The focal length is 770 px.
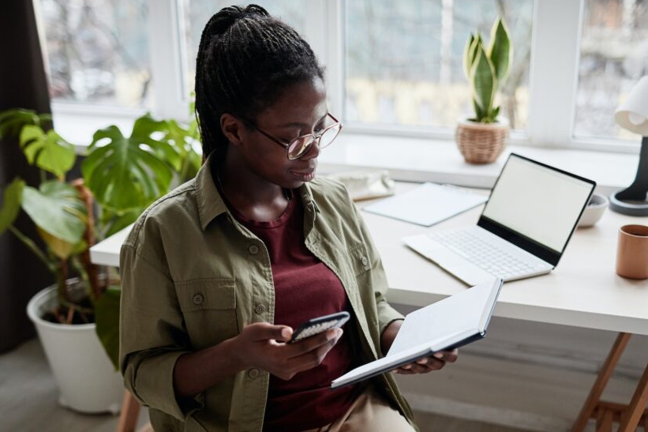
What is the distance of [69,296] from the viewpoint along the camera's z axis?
7.66 ft

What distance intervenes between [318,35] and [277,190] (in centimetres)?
121

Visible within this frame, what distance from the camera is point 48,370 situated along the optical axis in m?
2.49

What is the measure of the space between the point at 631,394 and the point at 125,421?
1341mm

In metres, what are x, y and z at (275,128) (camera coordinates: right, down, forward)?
(-0.08, -0.14, 1.25)

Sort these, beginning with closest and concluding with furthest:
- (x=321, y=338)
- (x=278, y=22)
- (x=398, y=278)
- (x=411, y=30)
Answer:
(x=321, y=338) → (x=278, y=22) → (x=398, y=278) → (x=411, y=30)

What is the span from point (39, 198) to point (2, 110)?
1.70 ft

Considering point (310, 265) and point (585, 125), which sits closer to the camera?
point (310, 265)

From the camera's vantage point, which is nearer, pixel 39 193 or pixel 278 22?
pixel 278 22

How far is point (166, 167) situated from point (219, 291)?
34.9 inches

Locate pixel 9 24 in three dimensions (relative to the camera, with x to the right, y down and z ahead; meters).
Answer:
(-0.96, -0.58, 2.38)

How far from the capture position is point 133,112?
2.82 meters

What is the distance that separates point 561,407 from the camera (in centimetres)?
215

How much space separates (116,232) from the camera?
6.61 feet

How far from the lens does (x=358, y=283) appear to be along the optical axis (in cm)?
142

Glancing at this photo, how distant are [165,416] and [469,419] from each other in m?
1.12

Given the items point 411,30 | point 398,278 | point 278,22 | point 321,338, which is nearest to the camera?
point 321,338

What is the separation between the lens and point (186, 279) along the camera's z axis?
1.23m

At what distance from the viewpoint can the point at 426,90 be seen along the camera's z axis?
245cm

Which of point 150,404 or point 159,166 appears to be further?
point 159,166

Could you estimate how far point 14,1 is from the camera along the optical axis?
7.72 feet

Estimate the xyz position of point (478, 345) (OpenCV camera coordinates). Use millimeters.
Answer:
(451, 377, 2236)

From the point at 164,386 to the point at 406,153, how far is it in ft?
4.35
